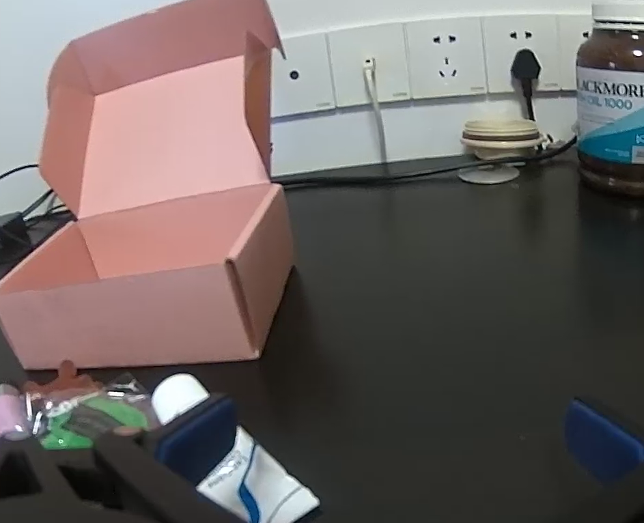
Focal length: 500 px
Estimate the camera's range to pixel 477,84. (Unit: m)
0.52

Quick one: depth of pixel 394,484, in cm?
17

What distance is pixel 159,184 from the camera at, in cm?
36

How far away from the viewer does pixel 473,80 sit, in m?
0.52

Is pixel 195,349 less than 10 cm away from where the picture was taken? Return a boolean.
False

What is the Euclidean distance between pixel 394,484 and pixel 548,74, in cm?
50

